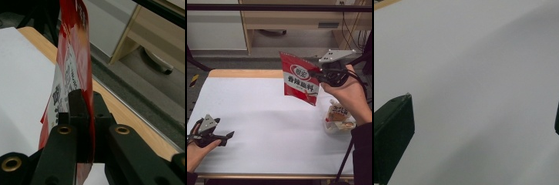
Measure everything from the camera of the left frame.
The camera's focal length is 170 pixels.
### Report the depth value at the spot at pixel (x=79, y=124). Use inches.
Approx. 3 in.

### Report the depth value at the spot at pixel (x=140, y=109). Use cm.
Approx. 141 cm.

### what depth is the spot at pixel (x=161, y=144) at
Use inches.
Approx. 19 in.

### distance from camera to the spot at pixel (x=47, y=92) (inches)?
Approx. 18 in.

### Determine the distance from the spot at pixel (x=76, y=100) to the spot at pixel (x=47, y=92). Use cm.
Approx. 38 cm.

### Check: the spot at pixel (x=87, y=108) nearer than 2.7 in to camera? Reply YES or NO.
NO.

